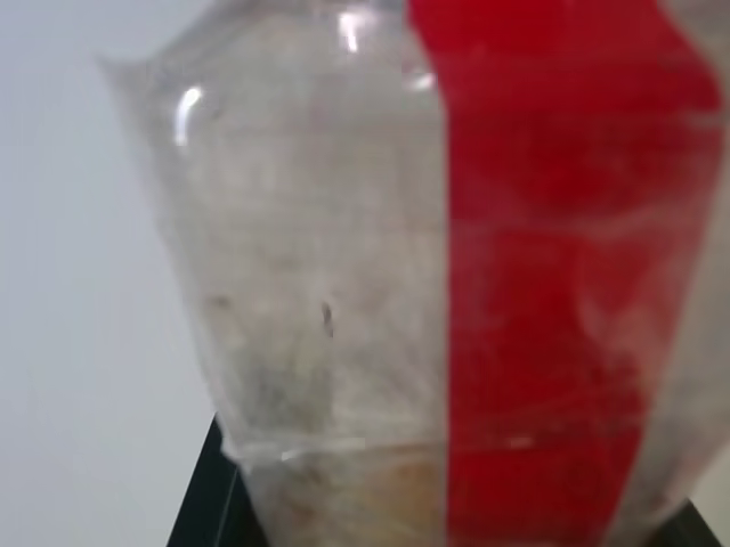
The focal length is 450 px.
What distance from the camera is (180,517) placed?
0.208ft

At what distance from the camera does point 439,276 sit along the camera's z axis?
0.620ft
